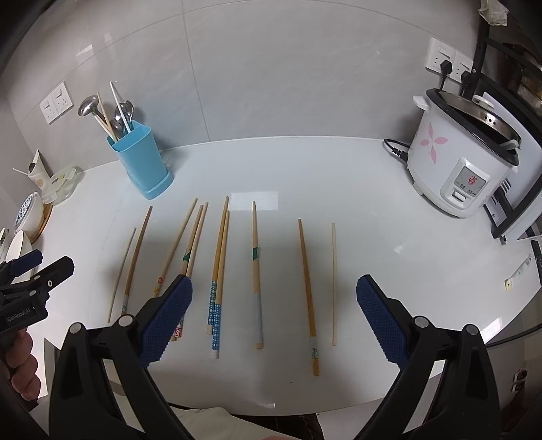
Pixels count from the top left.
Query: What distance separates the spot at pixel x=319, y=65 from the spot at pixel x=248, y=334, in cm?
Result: Approximately 49.7 cm
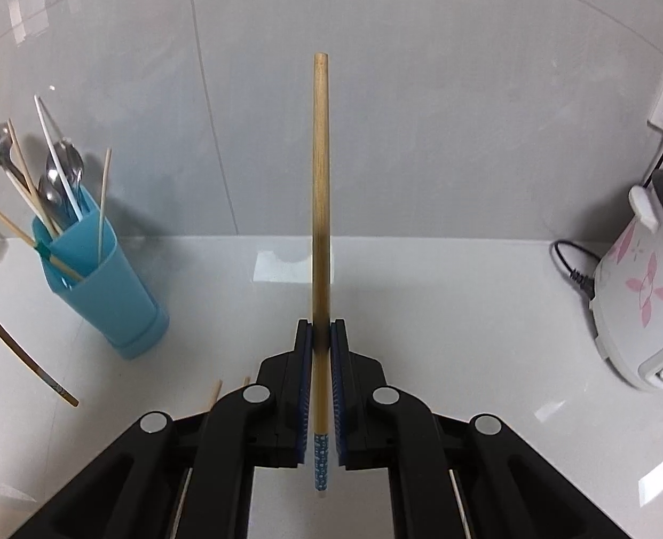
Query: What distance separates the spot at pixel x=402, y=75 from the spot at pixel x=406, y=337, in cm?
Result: Approximately 26.2 cm
